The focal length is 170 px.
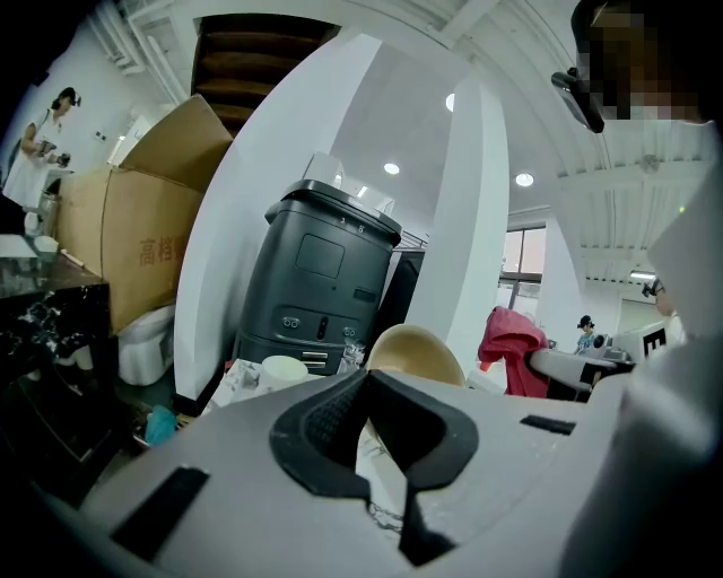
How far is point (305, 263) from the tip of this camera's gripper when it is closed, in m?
0.517

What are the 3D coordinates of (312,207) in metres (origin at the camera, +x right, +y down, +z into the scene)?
(-0.179, -0.285, 0.551)

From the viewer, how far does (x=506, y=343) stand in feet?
0.445

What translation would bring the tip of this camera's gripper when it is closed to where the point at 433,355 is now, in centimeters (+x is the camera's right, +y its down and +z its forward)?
(6.3, 1.5, 5.2)

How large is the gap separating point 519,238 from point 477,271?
639.3 cm

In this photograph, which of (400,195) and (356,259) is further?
(400,195)

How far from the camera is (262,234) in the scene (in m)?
0.919

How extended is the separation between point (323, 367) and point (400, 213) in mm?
4229

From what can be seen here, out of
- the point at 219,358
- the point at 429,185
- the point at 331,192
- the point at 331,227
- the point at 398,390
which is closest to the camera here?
the point at 398,390

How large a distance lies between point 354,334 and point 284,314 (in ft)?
0.965

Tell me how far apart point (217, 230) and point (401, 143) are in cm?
349.8

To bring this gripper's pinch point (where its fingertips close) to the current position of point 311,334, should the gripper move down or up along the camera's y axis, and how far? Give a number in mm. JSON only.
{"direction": "down", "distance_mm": 118}

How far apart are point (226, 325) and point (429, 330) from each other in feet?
3.021

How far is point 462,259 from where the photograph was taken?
1.701ft

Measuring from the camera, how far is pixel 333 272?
614mm

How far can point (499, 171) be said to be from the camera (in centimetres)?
53.3

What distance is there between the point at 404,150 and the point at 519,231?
15.739 feet

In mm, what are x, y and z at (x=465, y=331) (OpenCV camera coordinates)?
(349, 147, 523)

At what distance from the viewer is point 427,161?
2836mm

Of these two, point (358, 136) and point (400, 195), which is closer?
point (358, 136)

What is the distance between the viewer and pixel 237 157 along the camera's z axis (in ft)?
1.394

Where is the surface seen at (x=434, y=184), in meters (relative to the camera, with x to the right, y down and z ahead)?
(1.605, -2.362, 3.369)

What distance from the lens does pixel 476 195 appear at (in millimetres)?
507

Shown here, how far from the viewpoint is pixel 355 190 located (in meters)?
3.914

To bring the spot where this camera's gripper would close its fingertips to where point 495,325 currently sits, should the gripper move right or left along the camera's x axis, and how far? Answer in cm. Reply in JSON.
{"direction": "right", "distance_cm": 12.7}

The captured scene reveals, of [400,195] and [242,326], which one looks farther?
[400,195]

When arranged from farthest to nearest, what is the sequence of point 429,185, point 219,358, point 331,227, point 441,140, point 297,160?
1. point 429,185
2. point 441,140
3. point 297,160
4. point 219,358
5. point 331,227
